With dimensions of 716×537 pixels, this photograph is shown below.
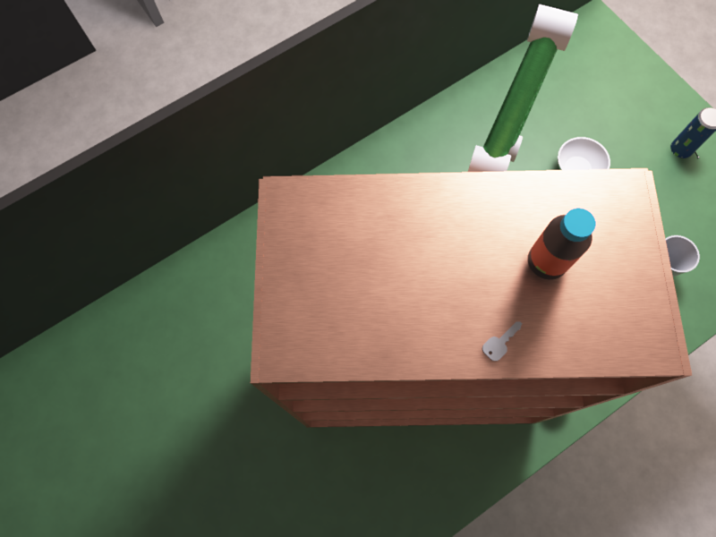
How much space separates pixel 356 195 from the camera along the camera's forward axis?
696 mm

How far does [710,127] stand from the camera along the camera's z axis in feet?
4.18

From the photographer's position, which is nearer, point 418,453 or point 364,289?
point 364,289

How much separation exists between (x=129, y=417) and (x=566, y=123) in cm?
119.2

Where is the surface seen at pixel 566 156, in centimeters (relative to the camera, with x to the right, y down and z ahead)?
(48.7, -26.3, 139.3)

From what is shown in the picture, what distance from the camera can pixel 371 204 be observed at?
2.270 ft

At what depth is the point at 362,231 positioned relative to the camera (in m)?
0.68

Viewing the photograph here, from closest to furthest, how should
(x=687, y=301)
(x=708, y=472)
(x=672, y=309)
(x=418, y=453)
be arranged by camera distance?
(x=672, y=309), (x=418, y=453), (x=687, y=301), (x=708, y=472)

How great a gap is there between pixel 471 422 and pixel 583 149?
27.06 inches

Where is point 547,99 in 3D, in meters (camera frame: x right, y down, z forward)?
(0.464, -0.413, 1.458)

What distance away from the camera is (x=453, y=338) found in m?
0.64

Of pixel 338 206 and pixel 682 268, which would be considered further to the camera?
pixel 682 268

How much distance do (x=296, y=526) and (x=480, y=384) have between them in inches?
23.01

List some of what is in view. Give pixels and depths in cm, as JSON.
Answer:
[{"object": "can", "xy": [694, 133], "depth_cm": 131.1}, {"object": "bottle", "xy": [562, 243], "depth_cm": 58.2}]

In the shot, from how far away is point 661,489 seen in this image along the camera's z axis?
6.706 ft

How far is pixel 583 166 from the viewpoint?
4.570ft

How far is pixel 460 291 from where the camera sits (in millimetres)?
656

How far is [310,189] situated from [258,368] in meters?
0.22
